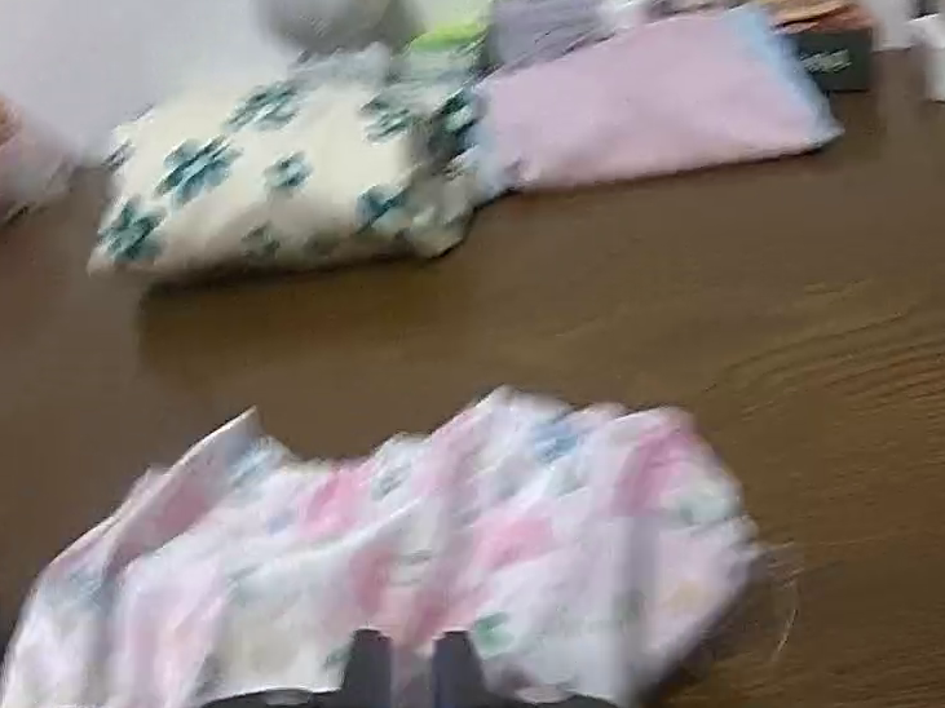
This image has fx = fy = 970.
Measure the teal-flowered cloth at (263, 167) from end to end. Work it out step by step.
Real size ≈ 15.5 cm
Edge pixels: (110, 182), (472, 148)
Size in the image = √((472 − 110)² + (182 − 148)²) = 364 px
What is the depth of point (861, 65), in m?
0.431
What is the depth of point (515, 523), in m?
0.167
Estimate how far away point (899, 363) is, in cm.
25.1
